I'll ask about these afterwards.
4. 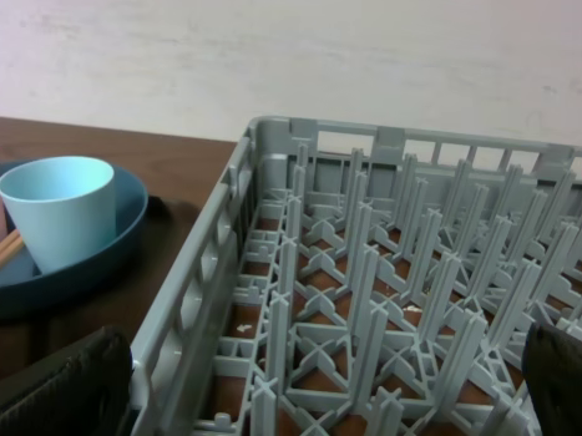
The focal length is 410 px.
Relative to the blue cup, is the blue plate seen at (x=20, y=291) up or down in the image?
down

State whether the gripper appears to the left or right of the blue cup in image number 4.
right

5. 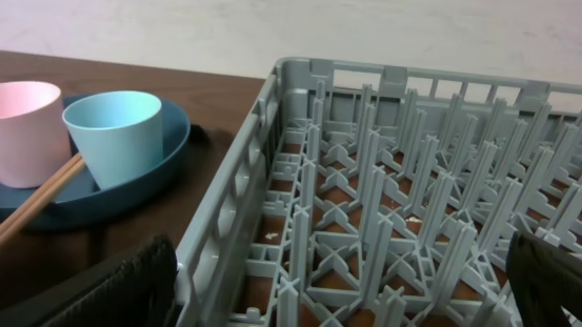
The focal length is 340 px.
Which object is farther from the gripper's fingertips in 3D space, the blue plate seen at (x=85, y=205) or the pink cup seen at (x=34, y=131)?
the pink cup

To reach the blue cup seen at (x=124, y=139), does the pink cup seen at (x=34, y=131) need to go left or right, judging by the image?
right

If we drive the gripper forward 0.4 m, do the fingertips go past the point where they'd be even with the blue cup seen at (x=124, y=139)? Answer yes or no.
yes

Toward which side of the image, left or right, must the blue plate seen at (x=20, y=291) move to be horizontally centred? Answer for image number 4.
right

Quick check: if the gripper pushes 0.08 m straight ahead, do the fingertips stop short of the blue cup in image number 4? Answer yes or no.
yes

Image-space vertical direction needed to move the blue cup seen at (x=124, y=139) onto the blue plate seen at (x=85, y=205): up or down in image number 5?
down

